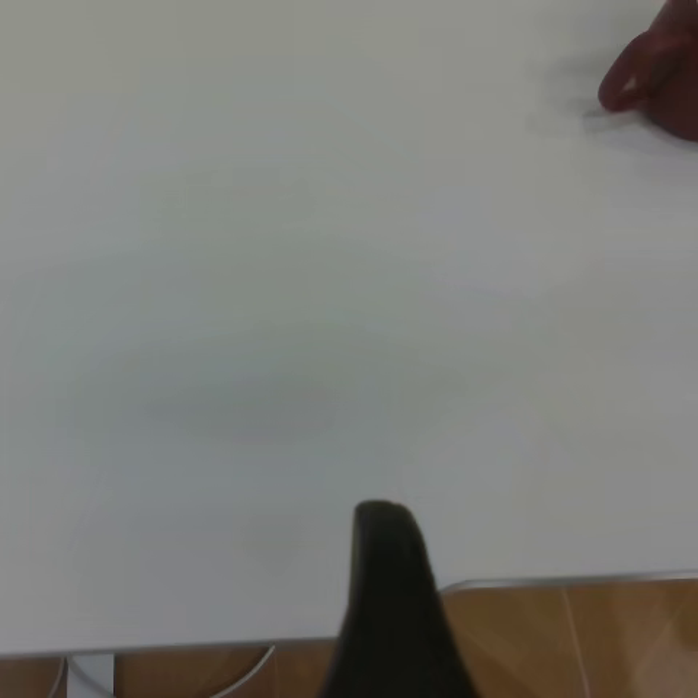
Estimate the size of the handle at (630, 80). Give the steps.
Actual size ≈ 5.5 cm
Edge pixels: (609, 109), (668, 32)
Size in the image = √((668 - 609)² + (109 - 32)²) = 97 px
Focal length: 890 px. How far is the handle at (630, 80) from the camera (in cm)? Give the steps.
Distance = focal length · actual size / size in the image = 890 · 5.5 / 97 = 50.5 cm
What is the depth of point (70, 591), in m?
0.437
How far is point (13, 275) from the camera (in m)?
0.520
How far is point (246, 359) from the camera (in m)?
0.492
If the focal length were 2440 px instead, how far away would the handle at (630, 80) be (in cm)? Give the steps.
Distance = focal length · actual size / size in the image = 2440 · 5.5 / 97 = 138.4 cm
